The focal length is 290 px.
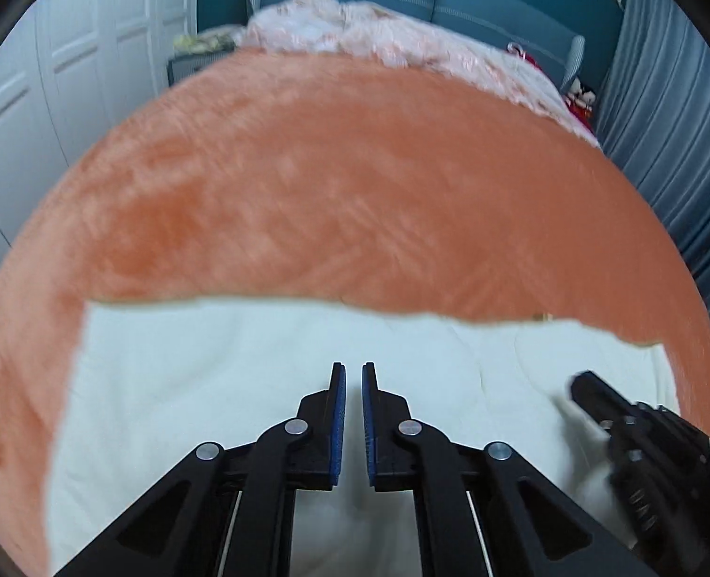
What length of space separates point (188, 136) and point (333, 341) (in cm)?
41.7

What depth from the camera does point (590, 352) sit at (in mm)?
205

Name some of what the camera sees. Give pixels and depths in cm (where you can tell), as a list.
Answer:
- orange plush bedspread [353,177]: 33.2 cm
- grey curtain [673,130]
- cream quilted garment [212,390]: 14.6 cm

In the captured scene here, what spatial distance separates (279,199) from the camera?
0.292 m

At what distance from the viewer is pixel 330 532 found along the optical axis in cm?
10.5

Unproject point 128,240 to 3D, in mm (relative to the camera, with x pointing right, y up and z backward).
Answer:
(-235, 52, -231)

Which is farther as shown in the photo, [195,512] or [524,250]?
[524,250]

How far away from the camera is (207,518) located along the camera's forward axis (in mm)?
41

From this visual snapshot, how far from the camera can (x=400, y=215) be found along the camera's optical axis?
0.303 meters

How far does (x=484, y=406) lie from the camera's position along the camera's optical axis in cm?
15.9

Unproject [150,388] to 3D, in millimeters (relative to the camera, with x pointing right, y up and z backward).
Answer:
(-128, -61, -141)

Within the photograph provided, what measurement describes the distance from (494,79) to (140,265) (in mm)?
1371

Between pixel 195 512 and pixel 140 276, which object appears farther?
pixel 140 276

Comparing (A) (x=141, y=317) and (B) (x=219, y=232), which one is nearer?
(A) (x=141, y=317)

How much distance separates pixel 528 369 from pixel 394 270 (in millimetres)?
142

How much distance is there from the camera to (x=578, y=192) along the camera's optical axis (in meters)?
0.473

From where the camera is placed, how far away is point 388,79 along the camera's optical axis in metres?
0.679

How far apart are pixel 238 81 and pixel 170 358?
2.351ft
